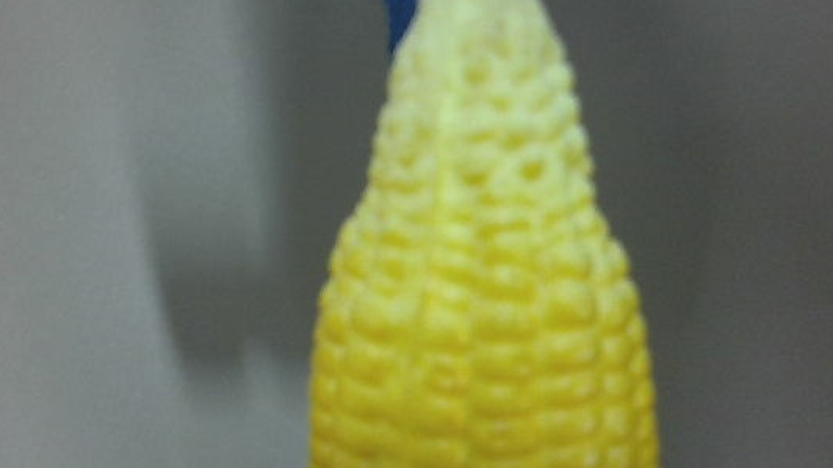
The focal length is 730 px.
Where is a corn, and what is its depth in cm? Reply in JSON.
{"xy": [484, 423], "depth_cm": 10.5}
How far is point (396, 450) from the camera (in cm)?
10.7
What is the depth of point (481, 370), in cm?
10.5
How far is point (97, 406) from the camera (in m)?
0.176
